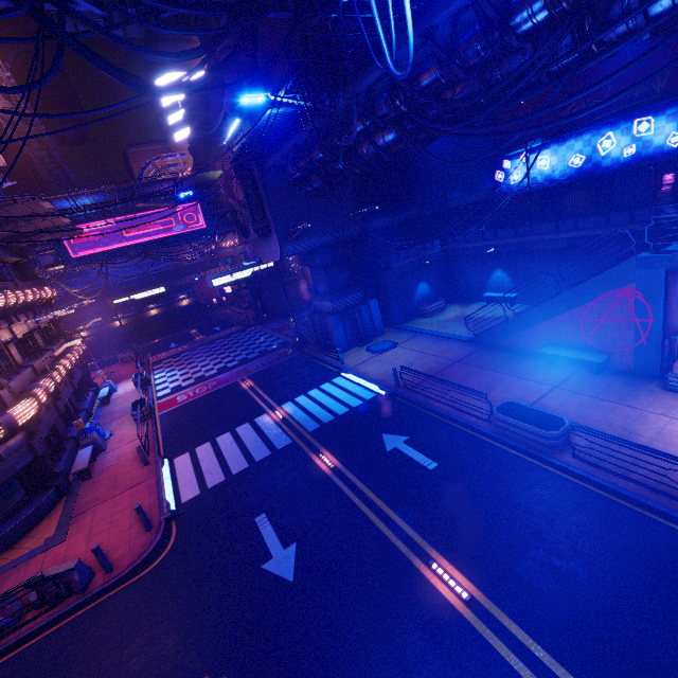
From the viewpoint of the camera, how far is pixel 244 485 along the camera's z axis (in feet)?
43.5

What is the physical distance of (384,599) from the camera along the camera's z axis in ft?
26.5

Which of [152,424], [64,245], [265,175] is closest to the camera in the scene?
[265,175]

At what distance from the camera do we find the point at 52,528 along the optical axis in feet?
44.3

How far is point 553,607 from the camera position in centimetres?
707

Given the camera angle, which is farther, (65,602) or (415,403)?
(415,403)

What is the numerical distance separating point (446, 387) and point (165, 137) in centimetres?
6851

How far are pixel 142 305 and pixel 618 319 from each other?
121 feet

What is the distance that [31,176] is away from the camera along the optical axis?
54219 mm

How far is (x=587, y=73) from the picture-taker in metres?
21.5

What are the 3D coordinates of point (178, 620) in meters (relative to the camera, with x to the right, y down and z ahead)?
(-4.20, 7.36, 8.87)

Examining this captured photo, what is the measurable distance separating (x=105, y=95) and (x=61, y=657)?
96.6 meters

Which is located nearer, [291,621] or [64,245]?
[291,621]

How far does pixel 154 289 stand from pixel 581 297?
35255 millimetres

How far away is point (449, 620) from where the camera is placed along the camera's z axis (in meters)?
7.34

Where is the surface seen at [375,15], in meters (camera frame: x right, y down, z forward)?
(0.70, -6.16, 6.46)

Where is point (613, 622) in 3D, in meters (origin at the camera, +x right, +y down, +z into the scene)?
(5.36, 5.53, 6.61)

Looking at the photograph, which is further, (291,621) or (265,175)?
(265,175)

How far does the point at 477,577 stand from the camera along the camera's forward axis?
799 centimetres

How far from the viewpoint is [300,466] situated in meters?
13.5

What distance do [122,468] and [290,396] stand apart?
8.87 m

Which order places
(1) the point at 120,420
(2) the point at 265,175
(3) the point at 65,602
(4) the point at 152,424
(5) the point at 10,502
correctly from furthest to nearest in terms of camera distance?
(1) the point at 120,420, (4) the point at 152,424, (2) the point at 265,175, (5) the point at 10,502, (3) the point at 65,602

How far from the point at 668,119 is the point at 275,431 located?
1069 inches
